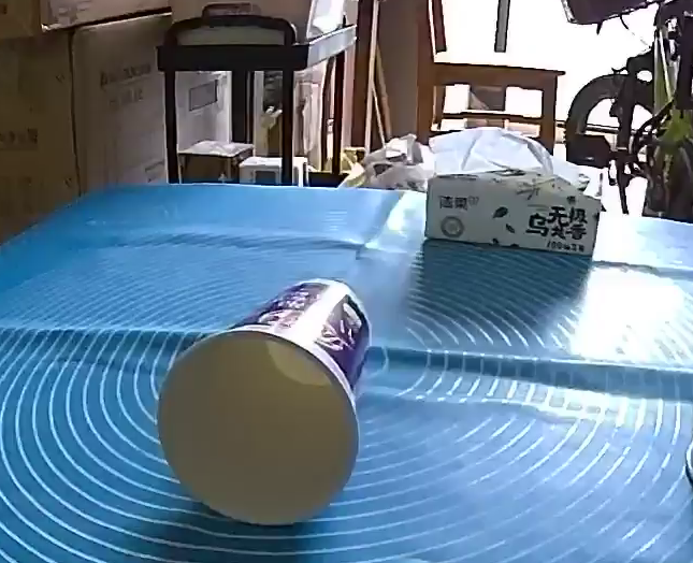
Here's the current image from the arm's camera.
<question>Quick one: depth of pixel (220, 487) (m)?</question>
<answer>0.300 m</answer>
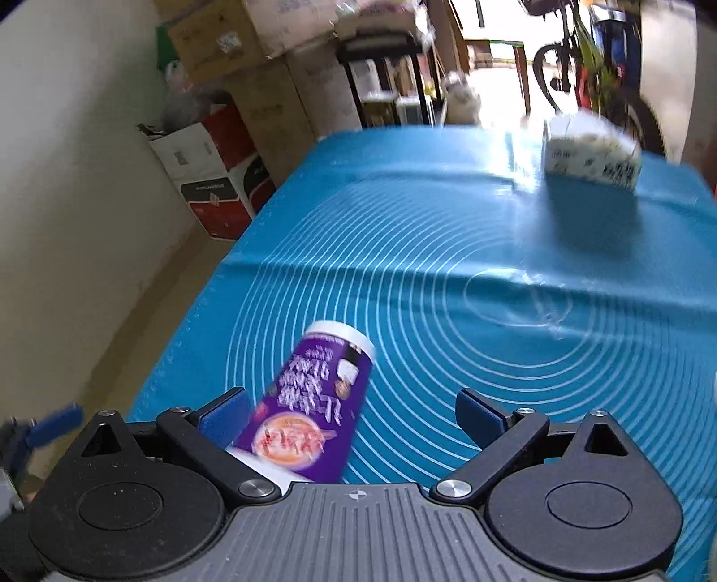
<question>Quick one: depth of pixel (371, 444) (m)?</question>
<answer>0.223 m</answer>
